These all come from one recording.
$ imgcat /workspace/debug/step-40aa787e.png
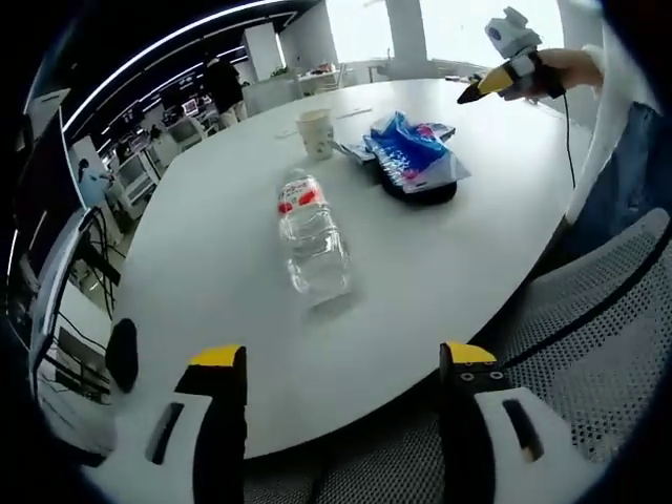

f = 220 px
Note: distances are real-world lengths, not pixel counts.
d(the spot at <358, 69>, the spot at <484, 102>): 3448 mm.
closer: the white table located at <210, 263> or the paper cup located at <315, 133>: The white table.
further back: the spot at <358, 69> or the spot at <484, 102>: The spot at <358, 69>.
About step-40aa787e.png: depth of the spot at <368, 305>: 179 mm.
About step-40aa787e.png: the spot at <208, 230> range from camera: 293 mm.
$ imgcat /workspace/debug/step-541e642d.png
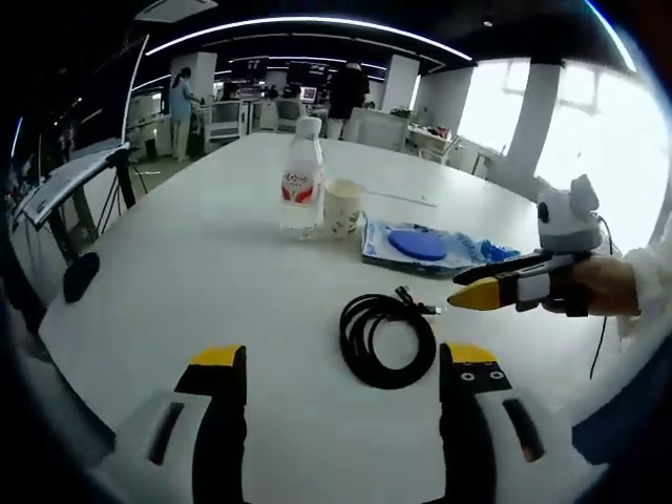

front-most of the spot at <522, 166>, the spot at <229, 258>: The spot at <229, 258>.
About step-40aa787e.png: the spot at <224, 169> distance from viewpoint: 452 mm.
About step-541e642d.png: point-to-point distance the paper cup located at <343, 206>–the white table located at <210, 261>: 202 mm.
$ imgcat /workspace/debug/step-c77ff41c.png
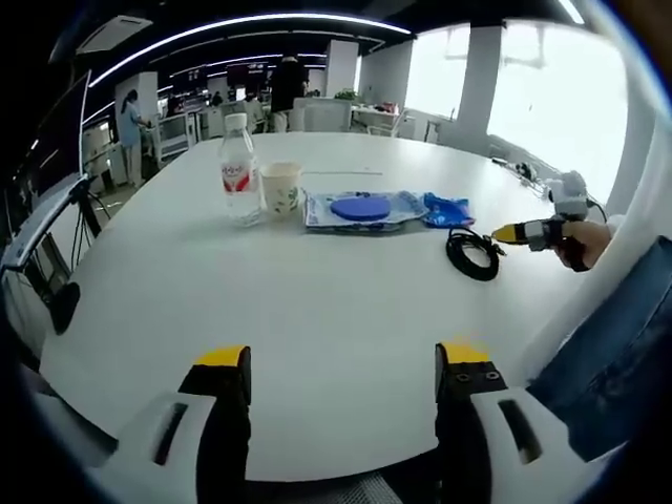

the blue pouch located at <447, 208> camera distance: 426 mm.
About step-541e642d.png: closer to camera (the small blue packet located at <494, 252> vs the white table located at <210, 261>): The white table.
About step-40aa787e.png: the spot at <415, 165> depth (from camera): 238 mm.
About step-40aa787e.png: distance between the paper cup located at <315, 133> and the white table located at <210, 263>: 253 mm.
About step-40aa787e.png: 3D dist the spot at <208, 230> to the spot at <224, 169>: 241 mm.
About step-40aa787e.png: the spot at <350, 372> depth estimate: 144 mm.
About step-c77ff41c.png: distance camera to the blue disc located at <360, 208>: 379 mm.
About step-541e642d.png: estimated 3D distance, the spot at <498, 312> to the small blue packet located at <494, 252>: 147 mm.
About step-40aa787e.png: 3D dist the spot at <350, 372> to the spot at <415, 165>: 225 mm.
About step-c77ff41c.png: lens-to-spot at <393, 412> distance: 151 mm.
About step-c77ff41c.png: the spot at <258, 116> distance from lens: 2616 mm.
